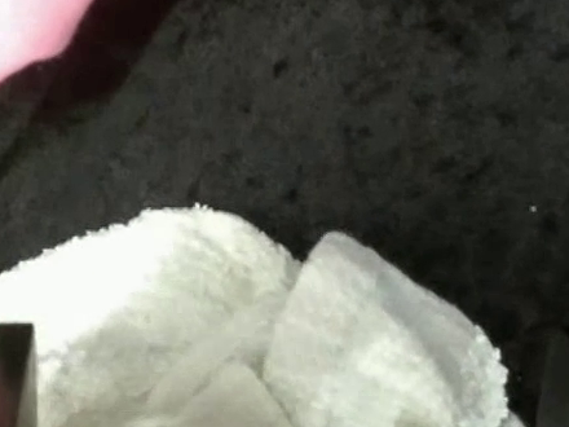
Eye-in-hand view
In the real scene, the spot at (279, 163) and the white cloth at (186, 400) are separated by 0.075m, point to point.
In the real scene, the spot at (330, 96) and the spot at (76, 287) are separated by 0.072m, point to point.
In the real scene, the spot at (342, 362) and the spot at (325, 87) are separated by 0.079m, point to point.
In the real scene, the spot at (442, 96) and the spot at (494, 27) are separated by 0.018m, point to point.
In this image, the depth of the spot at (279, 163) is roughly 0.225m.
